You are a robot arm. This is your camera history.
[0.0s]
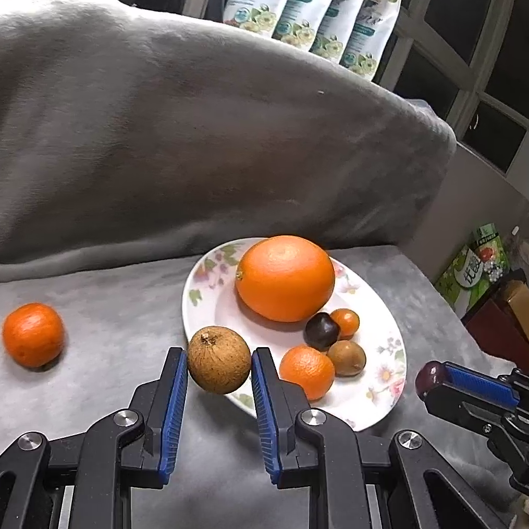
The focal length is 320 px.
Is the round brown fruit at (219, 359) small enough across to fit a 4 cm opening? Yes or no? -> Yes
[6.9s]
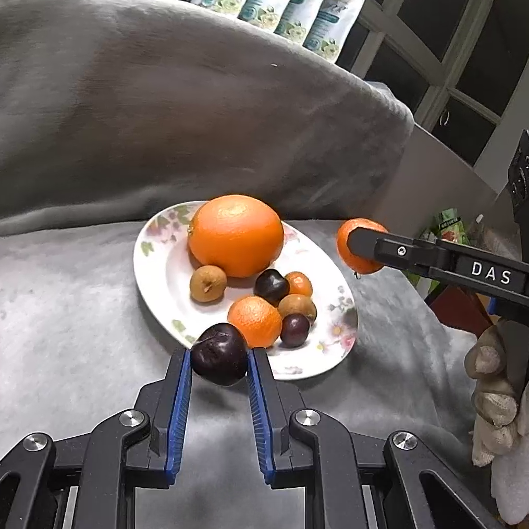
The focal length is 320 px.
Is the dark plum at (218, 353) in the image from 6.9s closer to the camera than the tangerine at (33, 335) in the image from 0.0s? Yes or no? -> Yes
